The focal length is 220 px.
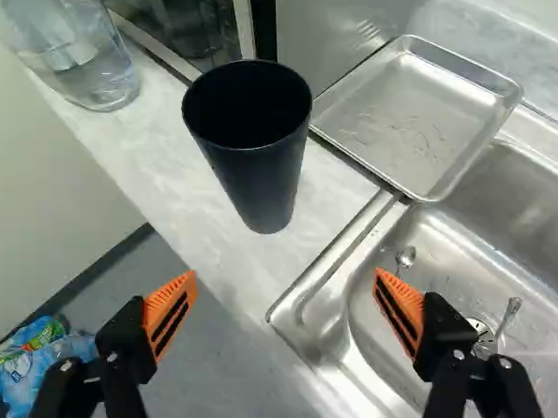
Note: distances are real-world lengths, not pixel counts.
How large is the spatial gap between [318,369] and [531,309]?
50.8cm

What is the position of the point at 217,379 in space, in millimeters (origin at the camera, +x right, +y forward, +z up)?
(-258, 884, -713)

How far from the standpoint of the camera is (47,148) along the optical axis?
72.2 cm

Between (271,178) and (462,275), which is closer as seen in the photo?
(271,178)

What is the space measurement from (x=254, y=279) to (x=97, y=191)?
0.969 meters

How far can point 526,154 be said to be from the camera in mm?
340

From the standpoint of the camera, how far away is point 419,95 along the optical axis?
0.403 m

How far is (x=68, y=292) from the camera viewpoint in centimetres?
107.4

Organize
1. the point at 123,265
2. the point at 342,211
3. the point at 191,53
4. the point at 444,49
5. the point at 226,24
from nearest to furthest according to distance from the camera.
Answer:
1. the point at 226,24
2. the point at 342,211
3. the point at 191,53
4. the point at 444,49
5. the point at 123,265

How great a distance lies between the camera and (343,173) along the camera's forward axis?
330 mm

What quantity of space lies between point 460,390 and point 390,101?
0.426 meters

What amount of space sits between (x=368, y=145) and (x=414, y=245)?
0.275m

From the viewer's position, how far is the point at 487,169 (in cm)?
38.4

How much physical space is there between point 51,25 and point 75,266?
113.1cm

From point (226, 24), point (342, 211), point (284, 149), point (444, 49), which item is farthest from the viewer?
point (444, 49)

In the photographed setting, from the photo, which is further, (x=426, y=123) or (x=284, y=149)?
(x=426, y=123)

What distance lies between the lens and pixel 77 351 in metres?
0.866

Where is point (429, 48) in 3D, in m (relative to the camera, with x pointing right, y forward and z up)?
(0.291, 0.437, 0.311)

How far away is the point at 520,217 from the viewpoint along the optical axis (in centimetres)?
38.8

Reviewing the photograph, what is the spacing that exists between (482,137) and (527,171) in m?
0.111

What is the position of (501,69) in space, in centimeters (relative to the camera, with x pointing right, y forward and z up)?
(40.1, 39.3, 25.2)

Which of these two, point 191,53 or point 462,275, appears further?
point 462,275

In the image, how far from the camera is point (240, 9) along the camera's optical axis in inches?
8.10
